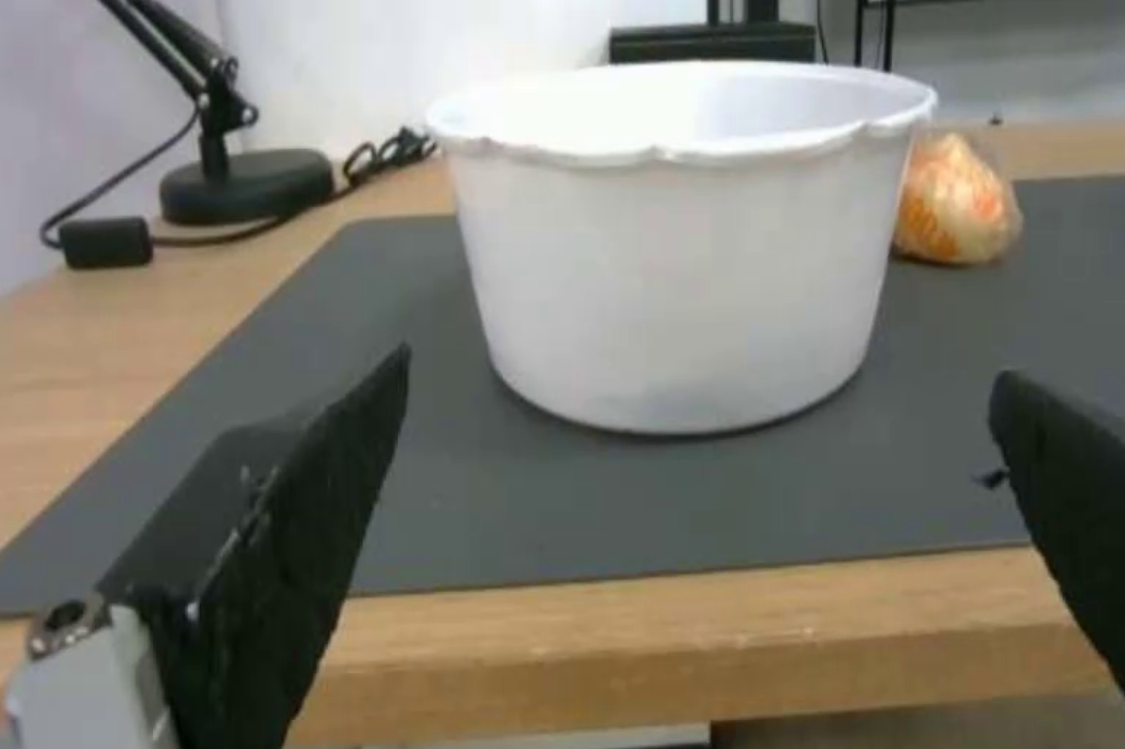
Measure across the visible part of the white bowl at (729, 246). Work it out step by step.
Physical span ~ 18.0 cm
Opposite edges: (467, 246), (888, 246)
Span in pixels = 888 - 467 = 421 px
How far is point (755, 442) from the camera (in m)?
0.29
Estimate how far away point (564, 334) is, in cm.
28.6
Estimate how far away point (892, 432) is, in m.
0.29
